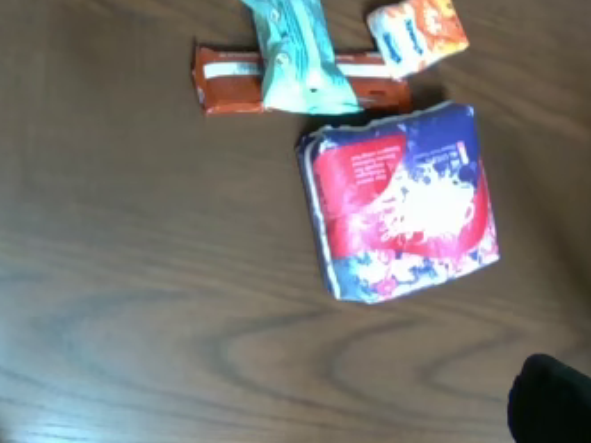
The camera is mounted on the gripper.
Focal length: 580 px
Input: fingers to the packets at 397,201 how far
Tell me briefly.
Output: Around 13.0 in, I'd say.
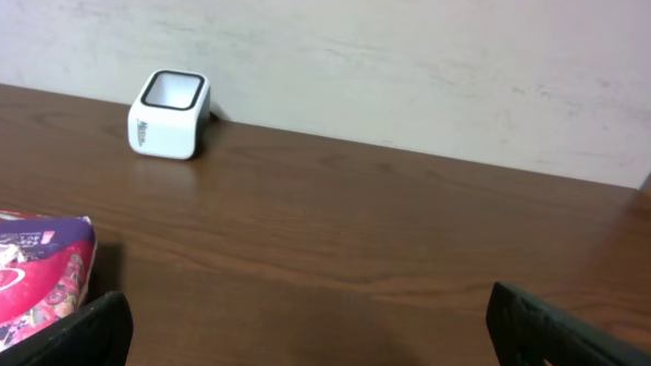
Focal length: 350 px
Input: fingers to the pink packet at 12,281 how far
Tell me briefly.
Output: Around 8.2 in, I'd say.
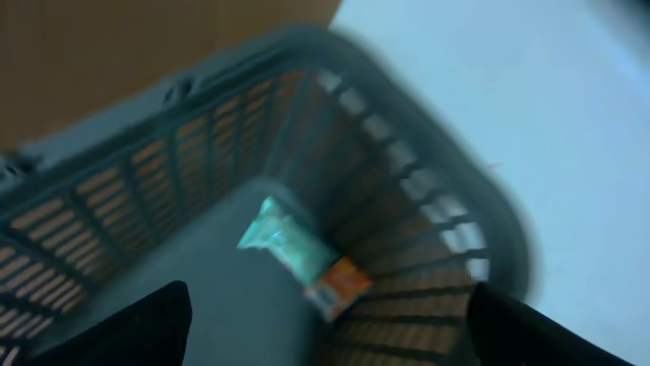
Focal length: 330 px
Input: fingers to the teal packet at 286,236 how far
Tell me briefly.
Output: Around 13.1 in, I'd say.
